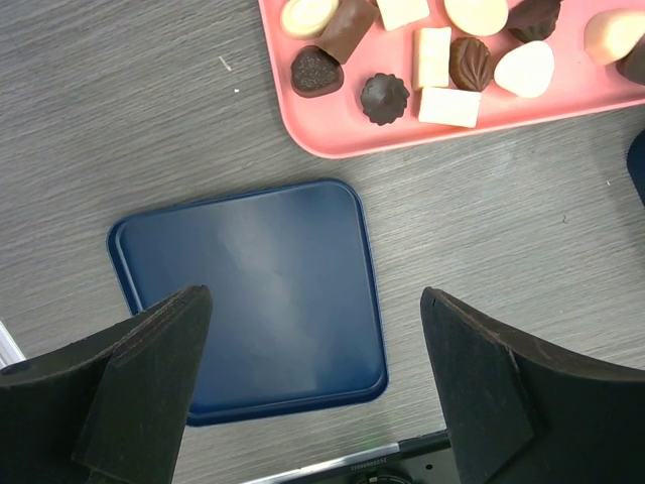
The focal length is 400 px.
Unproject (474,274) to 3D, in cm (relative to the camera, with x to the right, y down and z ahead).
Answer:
(11.4, 2.3, 29.8)

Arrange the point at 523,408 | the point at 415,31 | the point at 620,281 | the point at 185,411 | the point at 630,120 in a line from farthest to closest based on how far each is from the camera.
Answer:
the point at 620,281
the point at 630,120
the point at 415,31
the point at 185,411
the point at 523,408

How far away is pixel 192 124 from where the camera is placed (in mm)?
264

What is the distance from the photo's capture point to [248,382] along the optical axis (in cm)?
32.9

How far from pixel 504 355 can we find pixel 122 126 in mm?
272

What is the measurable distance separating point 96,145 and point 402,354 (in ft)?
0.901

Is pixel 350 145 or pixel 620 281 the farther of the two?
pixel 620 281

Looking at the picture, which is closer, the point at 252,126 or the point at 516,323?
the point at 252,126

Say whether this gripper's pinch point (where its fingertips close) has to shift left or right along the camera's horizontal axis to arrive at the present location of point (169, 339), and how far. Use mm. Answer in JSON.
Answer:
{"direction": "left", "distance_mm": 38}

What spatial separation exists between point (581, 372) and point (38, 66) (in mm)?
325

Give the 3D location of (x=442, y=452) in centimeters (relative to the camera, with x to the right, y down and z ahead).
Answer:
(10.6, 18.5, 34.9)

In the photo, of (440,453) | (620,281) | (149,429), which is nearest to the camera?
(149,429)

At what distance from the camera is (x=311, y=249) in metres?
0.291

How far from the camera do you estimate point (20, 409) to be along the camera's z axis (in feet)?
0.178

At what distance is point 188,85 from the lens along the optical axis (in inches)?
10.10

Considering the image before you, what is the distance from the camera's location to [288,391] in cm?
33.1

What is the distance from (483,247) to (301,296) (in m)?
0.140

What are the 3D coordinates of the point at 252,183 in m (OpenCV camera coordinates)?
(-0.050, -0.043, 0.277)

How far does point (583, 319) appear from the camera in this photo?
309mm

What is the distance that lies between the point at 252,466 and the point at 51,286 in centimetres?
22.9

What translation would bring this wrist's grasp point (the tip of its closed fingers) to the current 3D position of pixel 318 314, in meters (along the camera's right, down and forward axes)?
(0.000, 0.036, 0.159)

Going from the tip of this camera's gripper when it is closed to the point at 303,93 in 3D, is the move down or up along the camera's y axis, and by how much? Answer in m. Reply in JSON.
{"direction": "up", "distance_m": 0.112}

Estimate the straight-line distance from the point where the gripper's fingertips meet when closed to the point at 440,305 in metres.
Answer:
0.047

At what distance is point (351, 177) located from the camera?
0.904 ft

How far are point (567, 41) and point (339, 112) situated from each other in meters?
0.149

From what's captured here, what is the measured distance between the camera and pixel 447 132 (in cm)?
25.4

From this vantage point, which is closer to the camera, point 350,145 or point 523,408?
point 523,408
